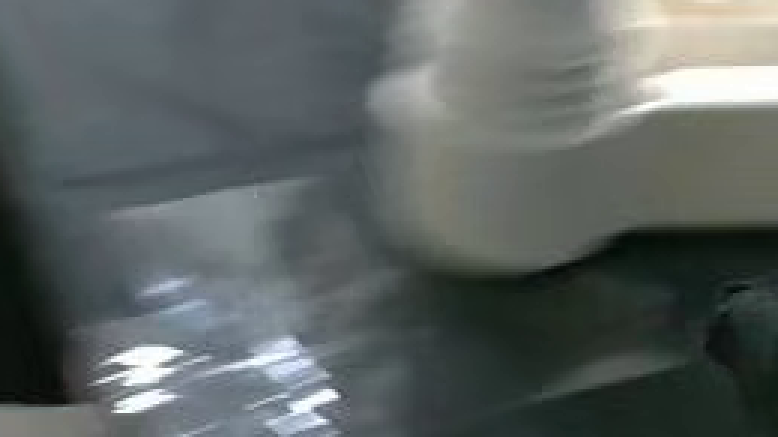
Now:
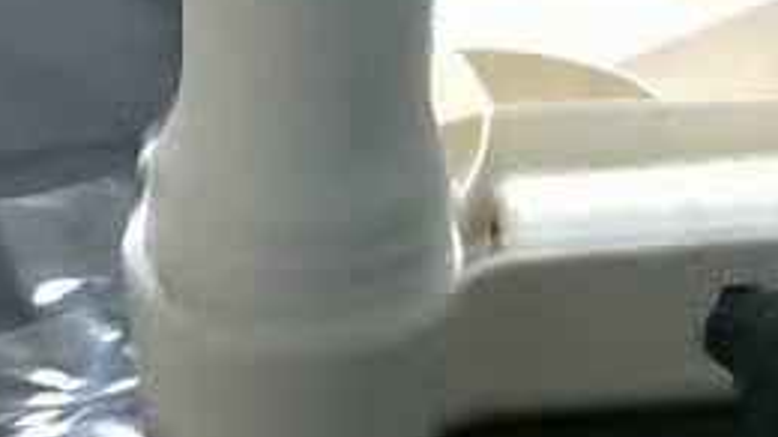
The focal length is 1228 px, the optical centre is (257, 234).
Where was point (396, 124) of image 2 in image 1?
moved
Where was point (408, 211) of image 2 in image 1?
moved
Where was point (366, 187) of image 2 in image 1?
moved
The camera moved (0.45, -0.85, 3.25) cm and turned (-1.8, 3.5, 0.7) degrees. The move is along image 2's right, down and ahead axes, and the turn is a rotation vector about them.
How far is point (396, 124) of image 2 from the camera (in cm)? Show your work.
Match in image 1: it moved, so can't triangulate
Depth by eye ≈ 17.5 cm
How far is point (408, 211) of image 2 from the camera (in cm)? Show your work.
Match in image 1: it moved, so can't triangulate
Depth by eye ≈ 18.2 cm
